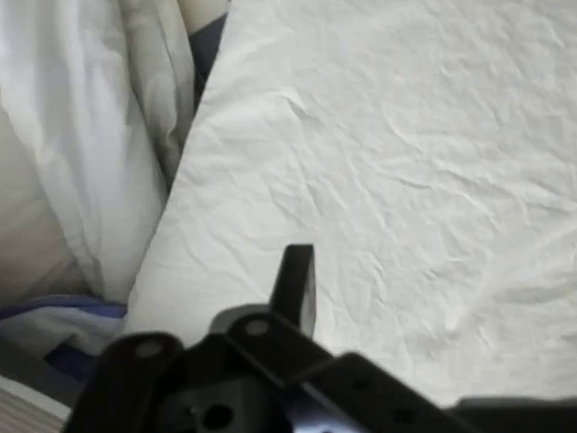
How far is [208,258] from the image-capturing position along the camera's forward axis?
0.489 metres

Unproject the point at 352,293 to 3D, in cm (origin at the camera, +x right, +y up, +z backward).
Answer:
(5.2, -6.2, -49.0)

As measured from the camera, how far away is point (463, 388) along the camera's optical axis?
51.4 cm

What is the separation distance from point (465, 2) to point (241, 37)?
166 millimetres

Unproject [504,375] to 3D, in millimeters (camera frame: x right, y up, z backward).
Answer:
(187, -138, -515)

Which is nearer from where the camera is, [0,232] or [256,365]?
[256,365]

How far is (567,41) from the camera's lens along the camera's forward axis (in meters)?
0.433

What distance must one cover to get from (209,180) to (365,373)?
39.9 cm

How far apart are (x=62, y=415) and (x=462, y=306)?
314 mm

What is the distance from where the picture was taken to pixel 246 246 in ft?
1.579

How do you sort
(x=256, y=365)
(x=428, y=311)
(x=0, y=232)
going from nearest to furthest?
(x=256, y=365)
(x=428, y=311)
(x=0, y=232)

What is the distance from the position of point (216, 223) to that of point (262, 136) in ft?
0.256

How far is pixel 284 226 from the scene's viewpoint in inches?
18.69

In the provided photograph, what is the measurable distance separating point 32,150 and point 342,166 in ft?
0.784

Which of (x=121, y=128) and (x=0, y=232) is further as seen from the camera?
(x=0, y=232)

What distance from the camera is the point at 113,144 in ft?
1.612

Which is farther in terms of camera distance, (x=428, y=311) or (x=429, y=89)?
(x=428, y=311)

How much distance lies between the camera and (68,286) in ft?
1.913

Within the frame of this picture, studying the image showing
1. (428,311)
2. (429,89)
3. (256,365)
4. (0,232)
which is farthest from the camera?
(0,232)

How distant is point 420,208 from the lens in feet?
1.539

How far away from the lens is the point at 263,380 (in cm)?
10.5

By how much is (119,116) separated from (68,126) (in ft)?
0.125

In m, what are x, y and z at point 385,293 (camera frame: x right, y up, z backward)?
(0.078, -0.062, -0.491)
